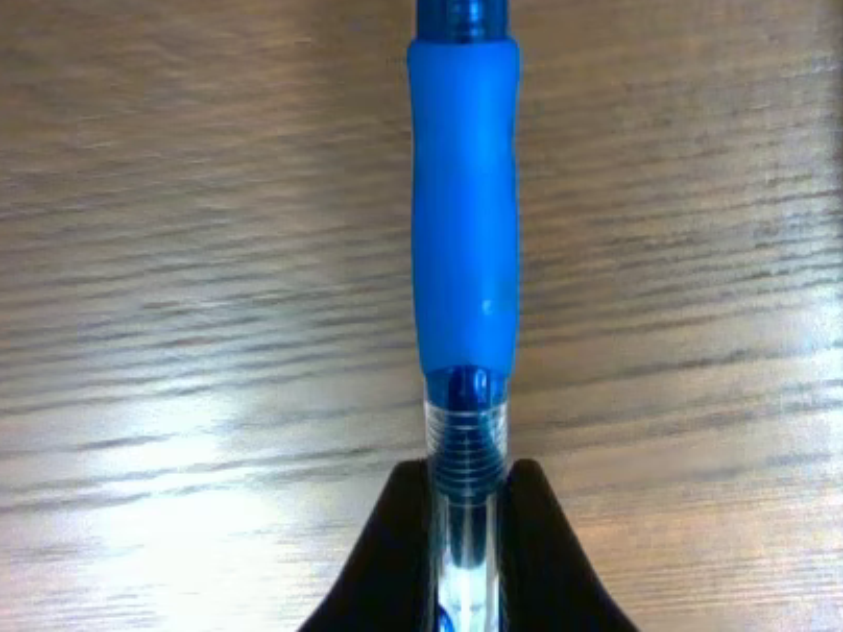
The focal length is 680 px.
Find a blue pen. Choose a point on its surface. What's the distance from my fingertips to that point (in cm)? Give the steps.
Where the fingertips would meet: at (473, 497), depth ≈ 9.5 cm
Blue pen: at (462, 51), depth ≈ 7.0 cm
Ahead = object depth − fingertip depth = 7.0 − 9.5 = -2.5 cm
Right of the fingertips ≈ -0.1 cm
Down from the fingertips ≈ -5.5 cm
Straight-line distance = √(ahead² + right² + down²) = √((-2.5)² + (-0.1)² + (-5.5)²) = 6.0 cm
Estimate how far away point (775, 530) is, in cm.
11.0
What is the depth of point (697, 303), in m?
0.09
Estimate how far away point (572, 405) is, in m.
0.10
